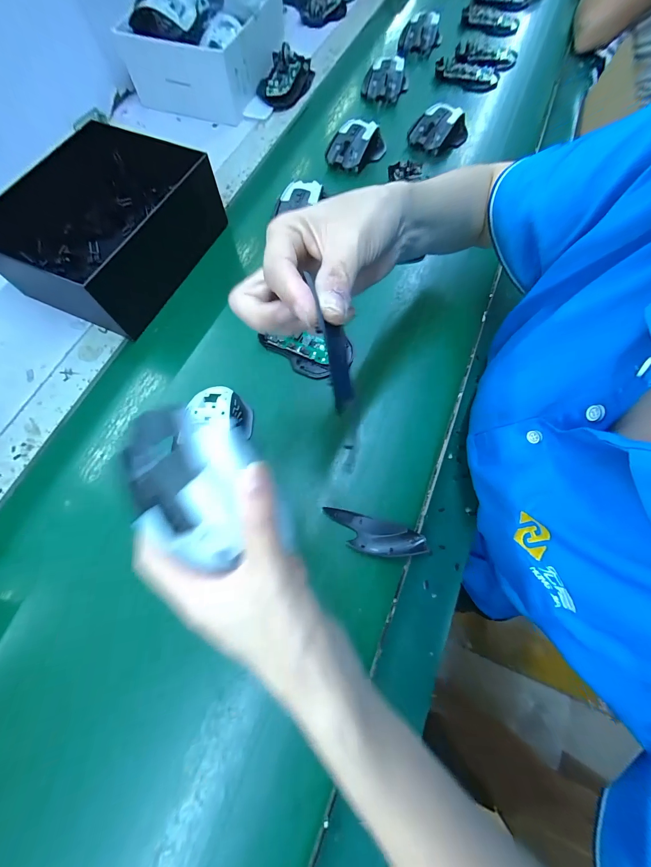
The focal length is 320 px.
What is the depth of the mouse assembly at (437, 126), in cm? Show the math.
Edge pixels: (407, 134), (467, 134)
Real size ≈ 9.8 cm
Size in the image = 467 − 407 = 60 px
Distance = focal length × real size ÷ size in the image = 320 × 9.8 ÷ 60 = 52.3 cm
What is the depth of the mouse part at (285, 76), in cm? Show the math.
Edge pixels: (302, 55), (267, 105)
Real size ≈ 10.8 cm
Size in the image = √((302 − 267)² + (105 − 55)²) = 61 px
Distance = focal length × real size ÷ size in the image = 320 × 10.8 ÷ 61 = 56.7 cm
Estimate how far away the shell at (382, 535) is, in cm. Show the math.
Edge pixels: (325, 514), (427, 541)
Real size ≈ 10.2 cm
Size in the image = √((427 − 325)² + (541 − 514)²) = 106 px
Distance = focal length × real size ÷ size in the image = 320 × 10.2 ÷ 106 = 30.8 cm
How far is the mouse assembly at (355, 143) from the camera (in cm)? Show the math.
Edge pixels: (326, 151), (385, 151)
Real size ≈ 9.4 cm
Size in the image = 385 − 326 = 59 px
Distance = focal length × real size ÷ size in the image = 320 × 9.4 ÷ 59 = 51.0 cm
